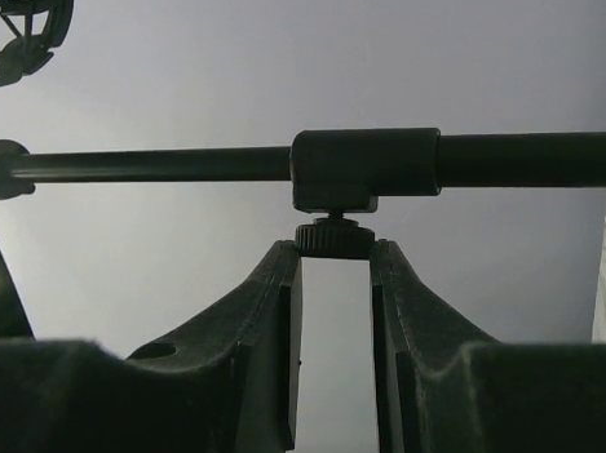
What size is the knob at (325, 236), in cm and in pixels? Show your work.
Physical span ~ 2.1 cm
Edge pixels: (296, 236), (374, 236)
Apparent span = 374 - 296 = 78 px
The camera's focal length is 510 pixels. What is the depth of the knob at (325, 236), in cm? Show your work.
Distance = focal length * physical span / apparent span = 510 * 2.1 / 78 = 13.7 cm
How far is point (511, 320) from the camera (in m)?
0.63
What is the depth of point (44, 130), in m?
0.70
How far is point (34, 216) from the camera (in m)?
0.75
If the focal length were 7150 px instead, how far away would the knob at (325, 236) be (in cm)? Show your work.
Distance = focal length * physical span / apparent span = 7150 * 2.1 / 78 = 192.5 cm
